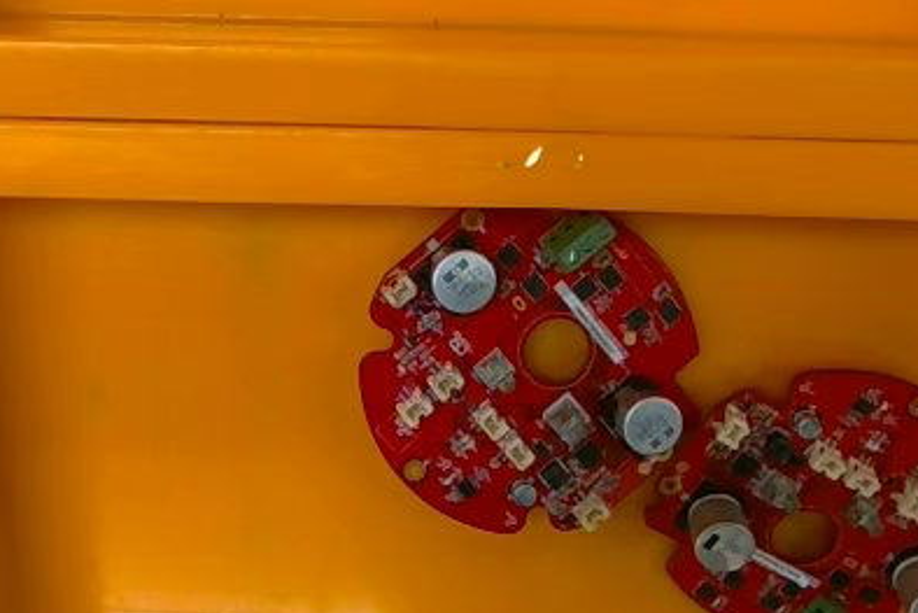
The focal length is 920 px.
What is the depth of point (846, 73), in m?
0.172
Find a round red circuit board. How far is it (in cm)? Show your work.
Location: (464, 418)
Endpoints: (367, 358), (674, 385)
Size in pixels = √((674 - 367)² + (385 - 358)²) = 308 px
Real size ≈ 8.4 cm
Depth = focal length · real size / size in pixels = 920 · 8.4 / 308 = 25.1 cm
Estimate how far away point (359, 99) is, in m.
0.175
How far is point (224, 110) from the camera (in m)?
0.175
